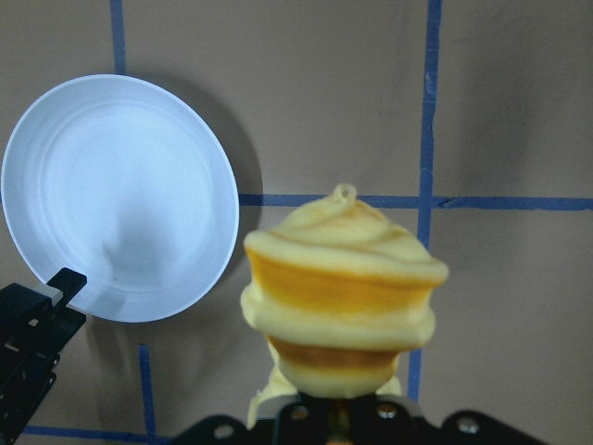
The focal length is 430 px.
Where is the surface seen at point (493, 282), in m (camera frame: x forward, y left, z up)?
(0.353, -0.160, -0.049)

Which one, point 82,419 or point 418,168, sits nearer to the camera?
point 418,168

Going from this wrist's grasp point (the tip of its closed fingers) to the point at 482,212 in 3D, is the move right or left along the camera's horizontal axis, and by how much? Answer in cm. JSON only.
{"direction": "right", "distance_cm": 13.4}

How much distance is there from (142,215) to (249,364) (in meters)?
0.165

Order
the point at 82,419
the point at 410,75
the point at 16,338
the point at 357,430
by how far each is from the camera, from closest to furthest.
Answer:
the point at 357,430
the point at 16,338
the point at 410,75
the point at 82,419

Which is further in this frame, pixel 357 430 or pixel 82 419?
pixel 82 419

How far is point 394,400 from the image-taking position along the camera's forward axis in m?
0.120

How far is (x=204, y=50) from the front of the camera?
1.110 feet

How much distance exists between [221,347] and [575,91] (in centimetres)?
35.5

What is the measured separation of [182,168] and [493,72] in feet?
0.832

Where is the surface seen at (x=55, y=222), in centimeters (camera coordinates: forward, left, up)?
(37.7, 21.3, 0.0)

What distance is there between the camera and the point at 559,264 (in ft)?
1.131

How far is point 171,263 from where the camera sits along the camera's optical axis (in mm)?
379

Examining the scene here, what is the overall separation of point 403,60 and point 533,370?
0.279m

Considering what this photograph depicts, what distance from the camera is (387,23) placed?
31.9cm

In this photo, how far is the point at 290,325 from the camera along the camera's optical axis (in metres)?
0.116

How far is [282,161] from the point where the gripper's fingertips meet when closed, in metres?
0.220

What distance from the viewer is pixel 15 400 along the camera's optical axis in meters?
0.280

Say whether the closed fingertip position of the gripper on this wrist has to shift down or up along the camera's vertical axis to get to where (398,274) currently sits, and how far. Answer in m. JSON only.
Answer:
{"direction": "up", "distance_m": 0.043}

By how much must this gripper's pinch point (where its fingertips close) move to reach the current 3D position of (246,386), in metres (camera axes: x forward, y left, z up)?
(0.240, 0.060, -0.094)

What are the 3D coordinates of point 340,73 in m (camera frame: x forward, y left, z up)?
(0.331, -0.032, 0.114)

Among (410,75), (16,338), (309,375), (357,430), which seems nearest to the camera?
(357,430)

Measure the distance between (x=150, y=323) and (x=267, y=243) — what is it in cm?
31.7

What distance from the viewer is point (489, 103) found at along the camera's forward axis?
32.4 cm

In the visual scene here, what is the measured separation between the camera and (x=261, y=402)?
4.87 inches

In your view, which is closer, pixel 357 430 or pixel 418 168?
pixel 357 430

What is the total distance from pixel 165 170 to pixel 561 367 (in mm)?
373
